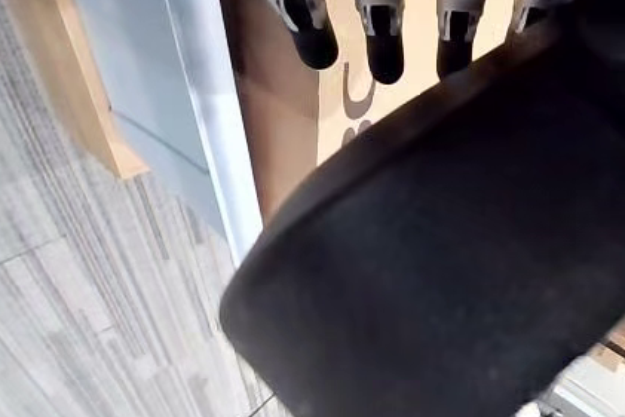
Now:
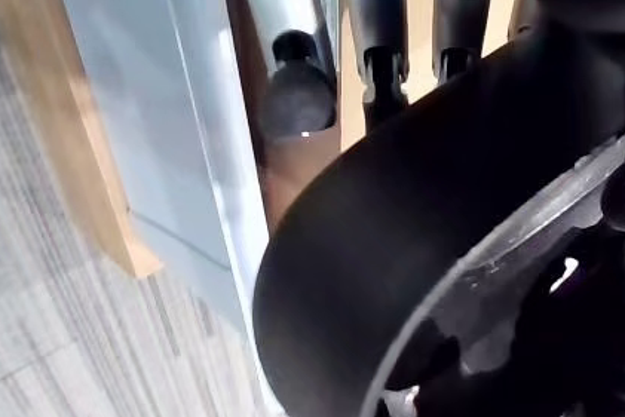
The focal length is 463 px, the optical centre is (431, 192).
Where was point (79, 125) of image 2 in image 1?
[57, 18]
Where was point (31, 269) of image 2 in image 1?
[17, 163]
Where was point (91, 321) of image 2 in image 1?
[79, 219]
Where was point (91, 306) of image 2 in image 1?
[79, 205]
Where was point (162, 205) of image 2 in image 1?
[142, 106]
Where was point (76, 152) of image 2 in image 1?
[55, 44]
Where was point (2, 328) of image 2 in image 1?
out of view
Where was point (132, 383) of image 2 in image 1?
[122, 281]
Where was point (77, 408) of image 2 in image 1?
[69, 300]
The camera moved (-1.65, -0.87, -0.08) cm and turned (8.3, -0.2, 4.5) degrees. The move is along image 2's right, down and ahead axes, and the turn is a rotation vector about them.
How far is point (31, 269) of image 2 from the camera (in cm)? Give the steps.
Match in image 1: (17, 163)
Lens distortion: small
Without the rotation = (17, 163) rotated by (-8.3, 0.2, -4.5) degrees = (19, 263)
Disparity in x = 19 - 31 = -12 px
Pixels from centre = 19 - 431 = -412 px
Depth = (focal length * move right - pixels from centre * move ahead) / disparity = (463 * (-1.65) - (-412) * (-0.08)) / (-12) = (-763.95 - 32.96) / (-12) = -796.91 / (-12) = 66.4 cm
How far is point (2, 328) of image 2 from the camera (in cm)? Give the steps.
Match in image 1: out of view, so can't triangulate
Depth ~ 64.5 cm
